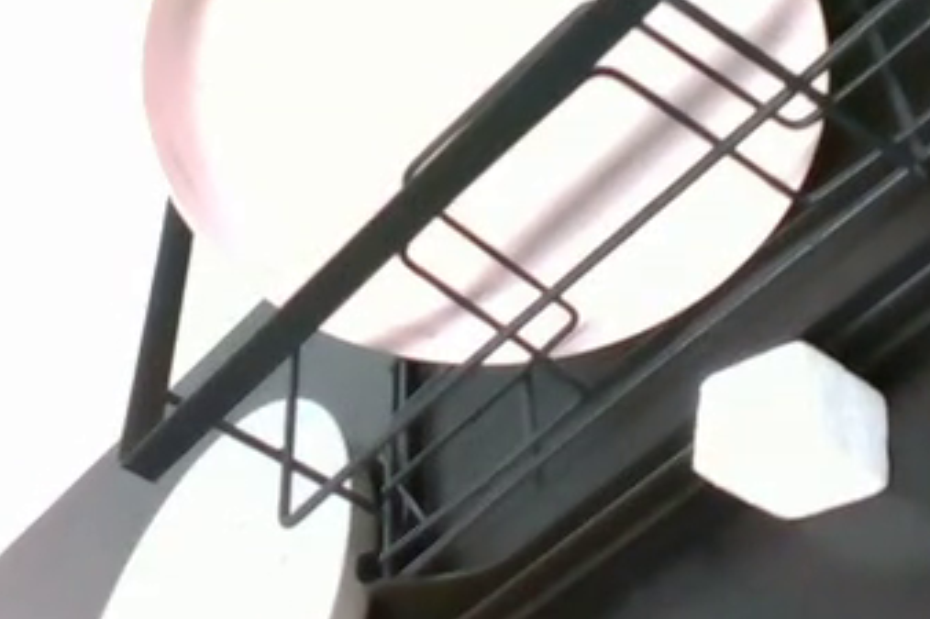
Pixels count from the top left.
### Before I pick it up, is the white cube wider than 0.03 m? Yes or no?
Yes

